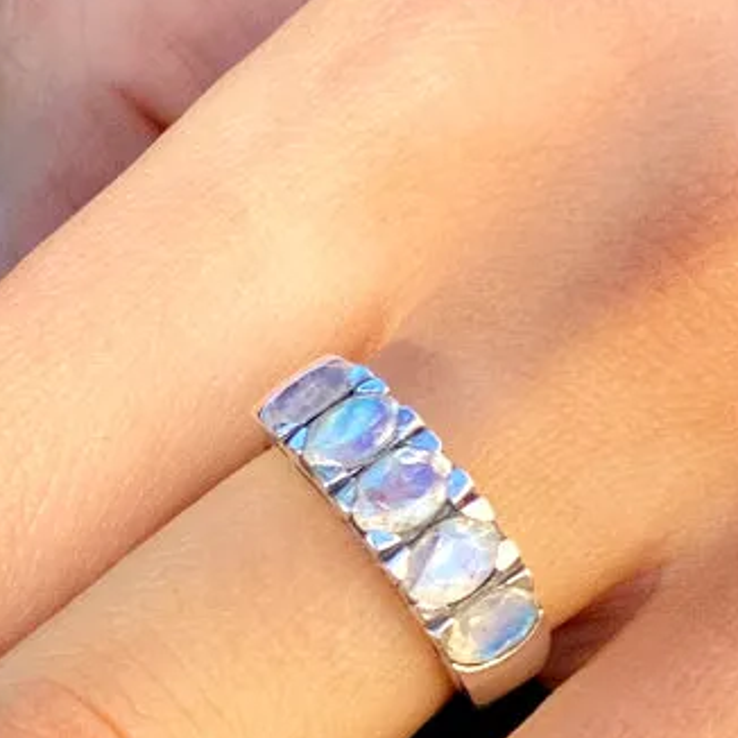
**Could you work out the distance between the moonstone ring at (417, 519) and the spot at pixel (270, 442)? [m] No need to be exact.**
Roughly 0.01 metres.

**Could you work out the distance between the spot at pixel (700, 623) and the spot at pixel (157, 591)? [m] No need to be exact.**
Roughly 0.03 metres.

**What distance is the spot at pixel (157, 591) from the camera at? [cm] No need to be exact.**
Roughly 16 centimetres.

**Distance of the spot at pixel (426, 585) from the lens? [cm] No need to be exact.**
Roughly 15 centimetres.

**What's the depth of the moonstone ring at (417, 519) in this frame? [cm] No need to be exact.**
Roughly 16 centimetres.

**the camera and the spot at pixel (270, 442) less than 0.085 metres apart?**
No.

